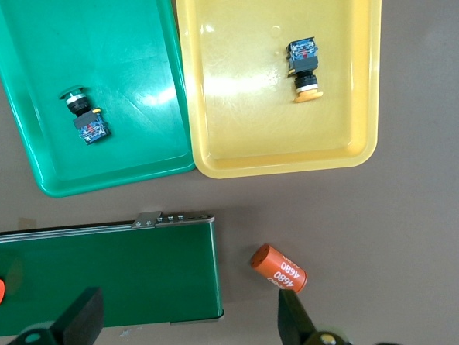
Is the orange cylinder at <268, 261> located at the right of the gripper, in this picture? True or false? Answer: true
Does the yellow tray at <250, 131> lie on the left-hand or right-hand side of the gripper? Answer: right
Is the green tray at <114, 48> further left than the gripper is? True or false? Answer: true
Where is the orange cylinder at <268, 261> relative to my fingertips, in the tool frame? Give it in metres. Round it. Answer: 0.10 m right, 0.09 m down and 0.28 m forward
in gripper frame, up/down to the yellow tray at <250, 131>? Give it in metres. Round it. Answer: 0.11 m up
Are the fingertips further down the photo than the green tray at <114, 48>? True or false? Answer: true
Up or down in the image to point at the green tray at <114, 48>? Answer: up
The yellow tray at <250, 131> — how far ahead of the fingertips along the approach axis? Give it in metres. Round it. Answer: about 0.30 m
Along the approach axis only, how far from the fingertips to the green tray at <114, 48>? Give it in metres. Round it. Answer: about 0.29 m
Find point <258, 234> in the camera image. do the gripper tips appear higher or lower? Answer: lower
